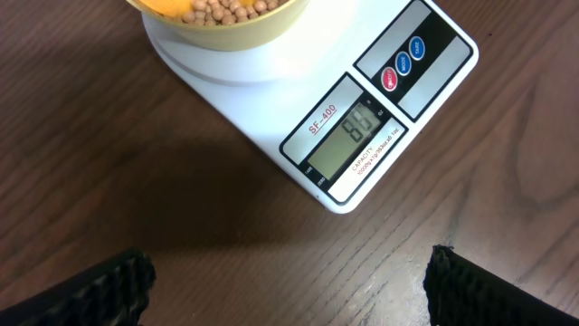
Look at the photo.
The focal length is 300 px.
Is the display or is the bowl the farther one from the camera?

The display.

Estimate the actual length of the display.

Approx. 2.0 inches.

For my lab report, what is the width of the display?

Approx. 0.7 inches.

